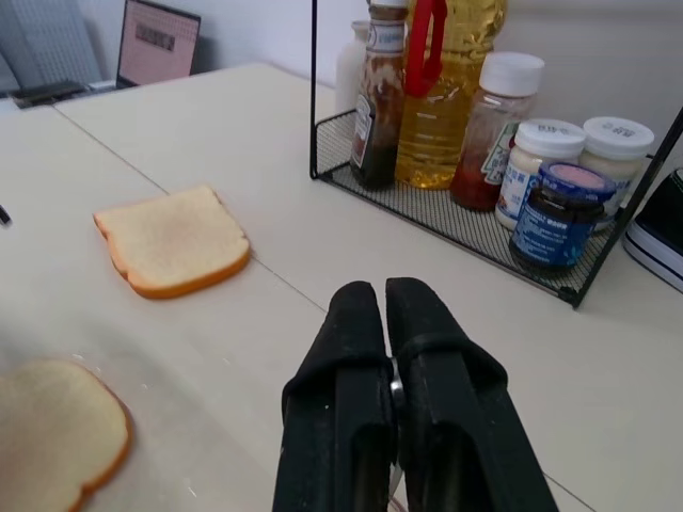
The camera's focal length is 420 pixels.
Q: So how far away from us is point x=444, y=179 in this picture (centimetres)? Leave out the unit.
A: 45.5
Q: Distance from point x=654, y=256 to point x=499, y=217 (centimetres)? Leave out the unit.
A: 13.4
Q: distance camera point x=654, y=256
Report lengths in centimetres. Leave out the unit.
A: 36.8
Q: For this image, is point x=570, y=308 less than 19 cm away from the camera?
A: no
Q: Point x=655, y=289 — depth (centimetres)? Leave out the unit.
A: 35.8
